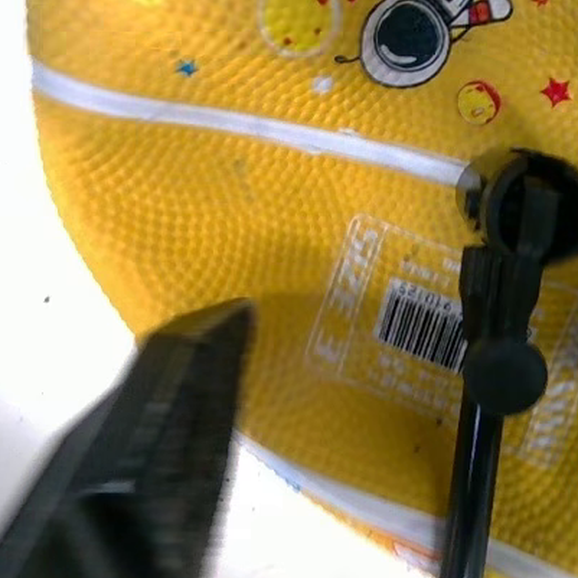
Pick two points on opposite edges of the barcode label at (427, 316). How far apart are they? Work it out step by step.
True span ~ 1.3 cm
Edges: (413, 355), (437, 293)
Span in the image = sqrt((437 - 413)**2 + (355 - 293)**2) = 66 px
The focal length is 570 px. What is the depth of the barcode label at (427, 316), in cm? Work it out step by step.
Distance = focal length * true span / span in the image = 570 * 1.3 / 66 = 11.2 cm
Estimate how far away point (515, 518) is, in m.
0.100
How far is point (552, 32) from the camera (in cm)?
9.5
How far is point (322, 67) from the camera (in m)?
0.100
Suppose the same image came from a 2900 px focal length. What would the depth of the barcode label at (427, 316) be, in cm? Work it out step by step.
Distance = focal length * true span / span in the image = 2900 * 1.3 / 66 = 57.1 cm
